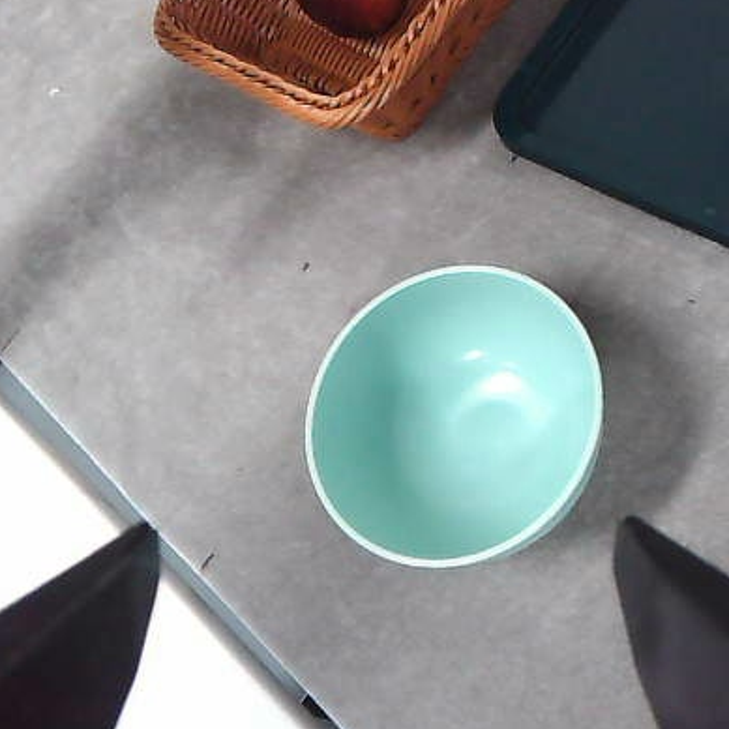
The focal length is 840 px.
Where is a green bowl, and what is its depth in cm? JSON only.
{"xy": [456, 401], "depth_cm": 37.3}
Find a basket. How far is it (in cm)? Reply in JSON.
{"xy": [231, 19], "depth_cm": 51.0}
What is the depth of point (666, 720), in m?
0.10
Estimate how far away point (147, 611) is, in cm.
11.8
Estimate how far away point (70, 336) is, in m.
0.51
